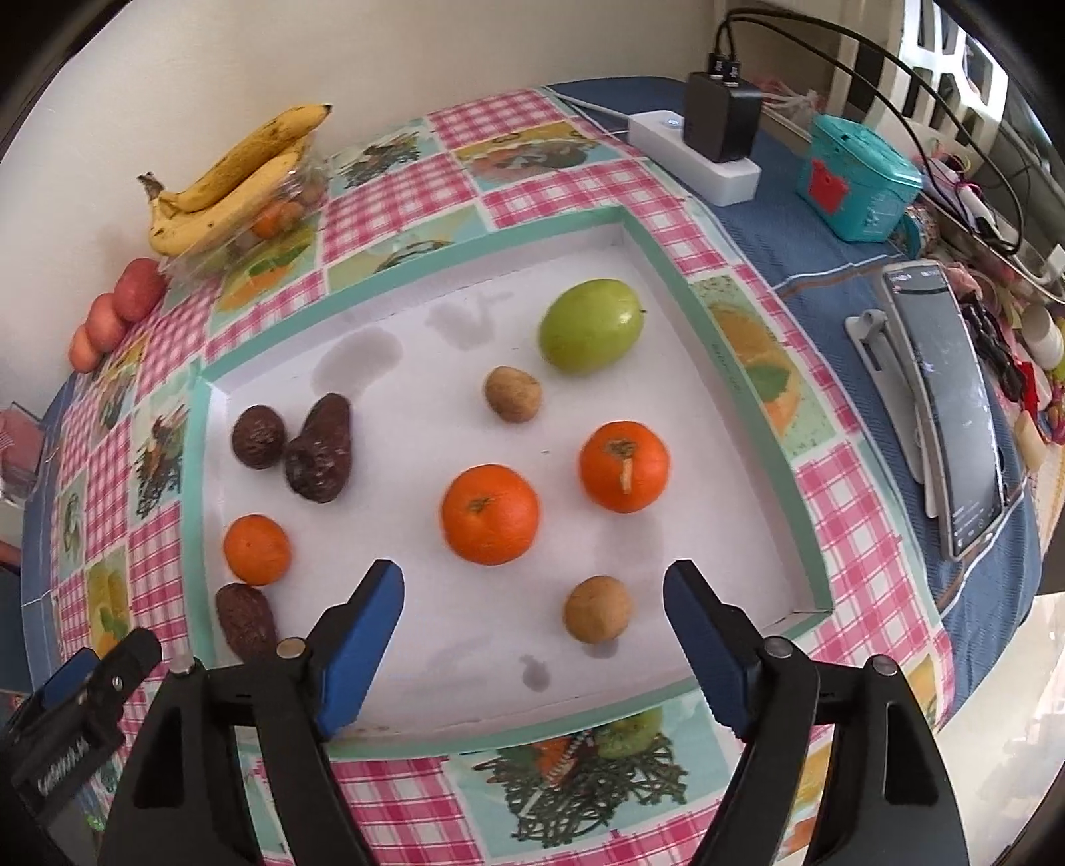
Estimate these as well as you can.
### Give three numbers, x, y, z, in inches: the position of the white power strip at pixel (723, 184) relative to the camera, with axes x right, y down, z forward.
(5.3, -7.6, 8.5)

